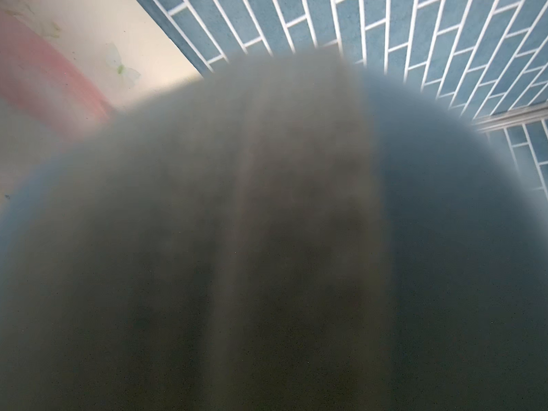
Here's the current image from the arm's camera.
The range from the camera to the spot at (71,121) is 24 cm.
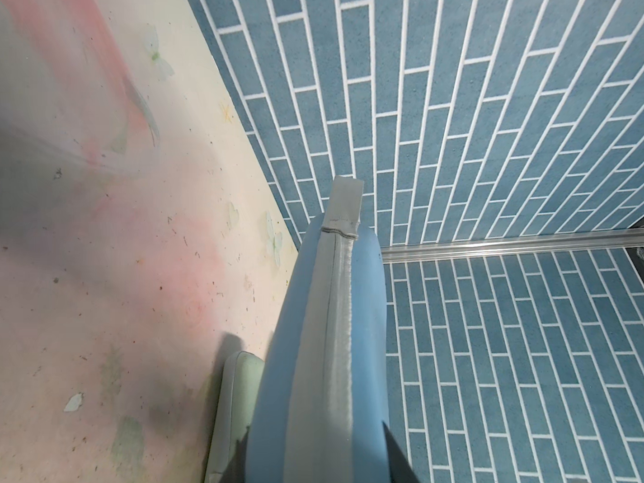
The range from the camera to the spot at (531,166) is 59 cm.
